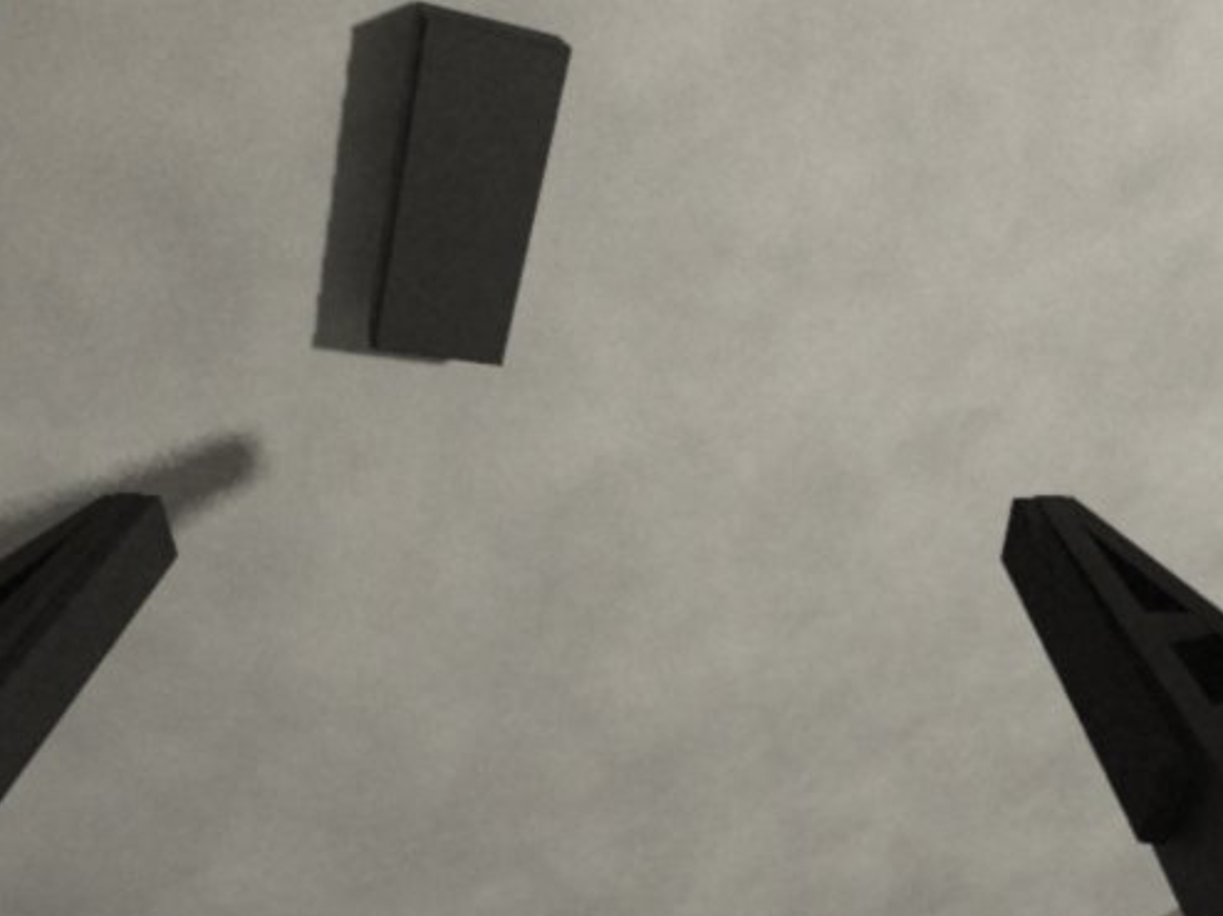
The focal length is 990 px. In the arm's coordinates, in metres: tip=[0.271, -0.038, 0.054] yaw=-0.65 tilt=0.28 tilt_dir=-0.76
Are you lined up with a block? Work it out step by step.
Block: pixel (464, 184)
Where the gripper would land: (485, 247)
Gap right in the image ≈ -0.003 m
Gap up in the image ≈ 0.012 m
Image right, in the arm's axes = (cos(yaw), sin(yaw)) = (cos(-0.65), sin(-0.65)) = (0.796, -0.605)
Image up, in the arm's axes = (-sin(yaw), cos(yaw)) = (0.605, 0.796)
Move = gap right × image right + gap up × image up = -0.003 × (0.796, -0.605) + 0.012 × (0.605, 0.796) = (0.005, 0.011) m
Goal = tip + move = (0.271, -0.038) + (0.005, 0.011) = (0.276, -0.027) m
Length of the move = √(0.005² + 0.011²) = 0.012 m
Lined up (within 0.02 m)? 0.012 < 0.02, so yes
